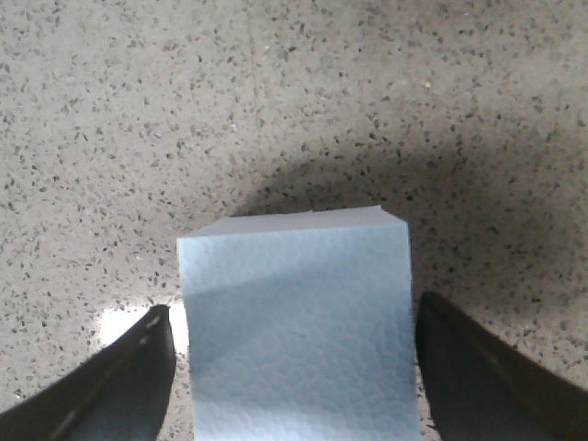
The smooth blue block lies roughly 0.9 cm from the fingertips.
